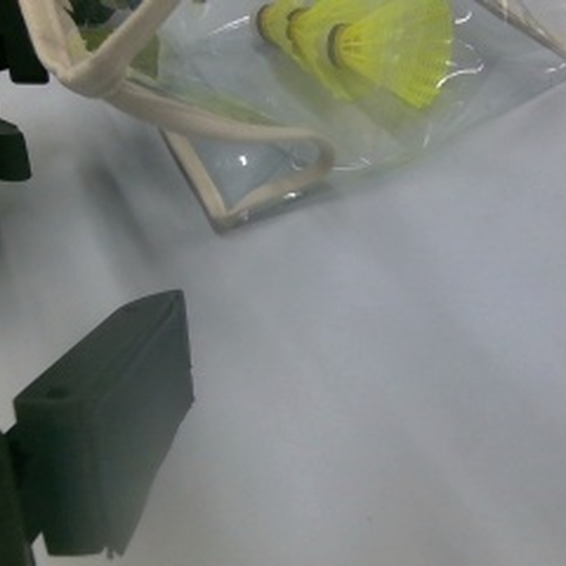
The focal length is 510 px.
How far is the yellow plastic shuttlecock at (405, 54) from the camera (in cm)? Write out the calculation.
True size: about 7.1 cm
Endpoints: (328, 54), (449, 54)
Size in the image = 449 - 328 = 121 px
Depth = focal length * true size / size in the image = 510 * 7.1 / 121 = 29.9 cm
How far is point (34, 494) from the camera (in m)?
0.063
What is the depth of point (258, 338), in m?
0.234
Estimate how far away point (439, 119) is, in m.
0.301
